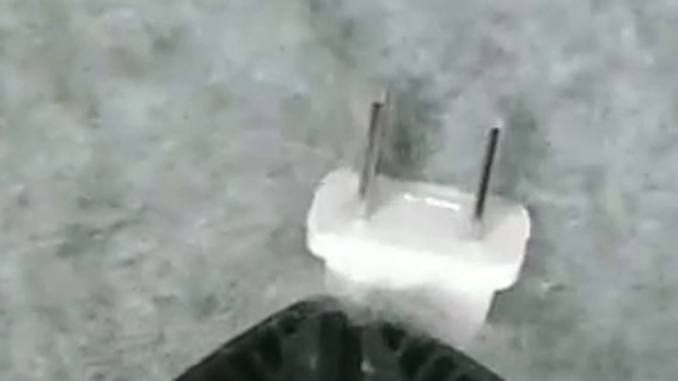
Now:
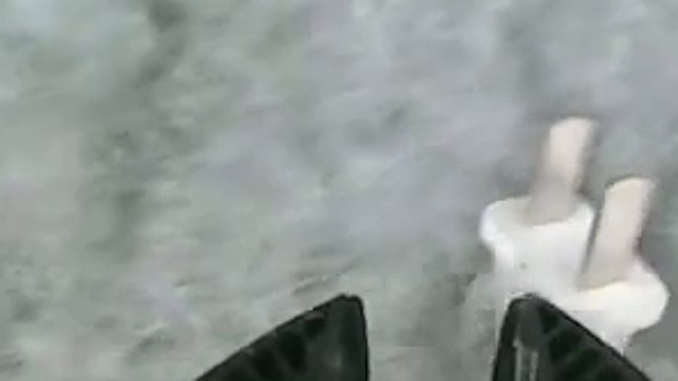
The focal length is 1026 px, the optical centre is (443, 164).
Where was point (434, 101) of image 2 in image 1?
[203, 25]
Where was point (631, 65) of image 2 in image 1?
out of view
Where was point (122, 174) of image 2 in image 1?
out of view
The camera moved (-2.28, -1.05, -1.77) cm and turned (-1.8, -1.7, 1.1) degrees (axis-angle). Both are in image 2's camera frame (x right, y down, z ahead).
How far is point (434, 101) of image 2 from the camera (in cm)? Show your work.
Same point in image 1: (203, 25)
Lens distortion: small
Corrected for the turn = (203, 25) rotated by (1.8, 1.7, -1.1) degrees = (231, -3)
Disparity in x = 231 − 434 = -203 px
Pixels from centre = 231 − 443 = -212 px
Depth = (focal length × move right − pixels from centre × move ahead) / disparity = (1026 × (-2.28) − (-212) × (-1.77)) / (-203) = (-2339.28 − 375.24) / (-203) = -2714.52 / (-203) = 13.4 cm
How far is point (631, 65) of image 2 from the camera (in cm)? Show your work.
Same point in image 1: out of view, so can't triangulate
Depth ≈ 13.0 cm
